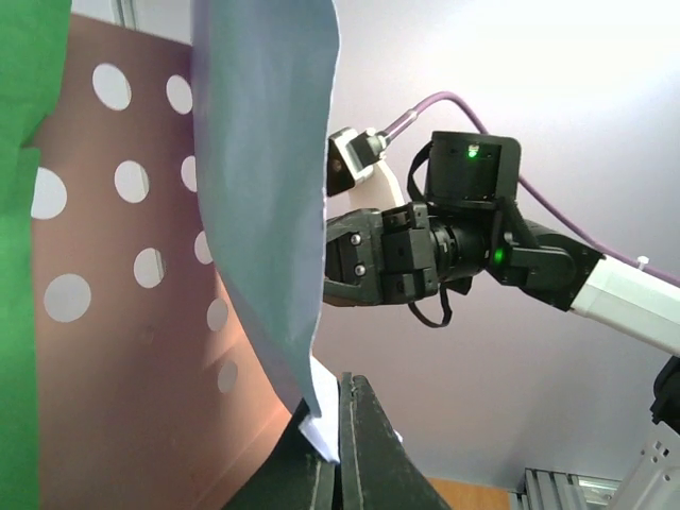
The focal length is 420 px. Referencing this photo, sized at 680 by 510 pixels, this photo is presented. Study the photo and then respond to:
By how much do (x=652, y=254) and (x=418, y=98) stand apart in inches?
16.90

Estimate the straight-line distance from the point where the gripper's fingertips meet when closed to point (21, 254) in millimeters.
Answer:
122

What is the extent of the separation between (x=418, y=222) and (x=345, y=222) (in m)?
0.048

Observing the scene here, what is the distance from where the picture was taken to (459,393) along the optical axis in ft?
2.580

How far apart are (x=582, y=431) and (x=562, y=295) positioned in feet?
1.849

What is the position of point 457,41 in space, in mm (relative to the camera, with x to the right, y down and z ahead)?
(176, -307, 603)

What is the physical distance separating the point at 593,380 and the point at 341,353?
45.4 cm

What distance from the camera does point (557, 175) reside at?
62.6 cm

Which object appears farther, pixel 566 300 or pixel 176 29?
pixel 176 29

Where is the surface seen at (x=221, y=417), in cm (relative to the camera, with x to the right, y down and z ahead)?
(-7.1, 10.2, 25.6)

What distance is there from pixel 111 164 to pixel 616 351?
2.626 ft

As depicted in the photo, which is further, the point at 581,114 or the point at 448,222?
the point at 581,114

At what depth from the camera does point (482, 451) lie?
0.804 m

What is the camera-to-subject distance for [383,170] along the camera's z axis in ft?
1.007

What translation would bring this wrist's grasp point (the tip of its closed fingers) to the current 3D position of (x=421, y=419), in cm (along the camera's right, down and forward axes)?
(16.7, 29.7, 72.4)

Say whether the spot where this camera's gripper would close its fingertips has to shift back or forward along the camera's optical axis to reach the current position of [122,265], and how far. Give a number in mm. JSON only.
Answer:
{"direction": "forward", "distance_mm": 86}

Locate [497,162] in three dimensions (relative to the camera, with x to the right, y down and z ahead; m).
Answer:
(0.126, -0.070, 0.323)

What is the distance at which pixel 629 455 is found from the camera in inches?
29.09

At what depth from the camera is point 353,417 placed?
7.0 cm

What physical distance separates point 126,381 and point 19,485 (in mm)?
51

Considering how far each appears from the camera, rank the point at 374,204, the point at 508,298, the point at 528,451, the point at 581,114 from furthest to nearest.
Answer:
the point at 528,451 > the point at 508,298 > the point at 581,114 > the point at 374,204

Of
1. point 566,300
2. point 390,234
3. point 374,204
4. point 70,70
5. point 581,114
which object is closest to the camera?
point 70,70

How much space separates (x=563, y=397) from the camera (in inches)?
29.12

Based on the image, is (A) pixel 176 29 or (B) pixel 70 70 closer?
(B) pixel 70 70

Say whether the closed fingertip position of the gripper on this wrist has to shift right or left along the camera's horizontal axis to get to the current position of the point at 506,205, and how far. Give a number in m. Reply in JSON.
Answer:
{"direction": "right", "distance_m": 0.134}

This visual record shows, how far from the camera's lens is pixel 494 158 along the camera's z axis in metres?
0.322

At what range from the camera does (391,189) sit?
30.8 cm
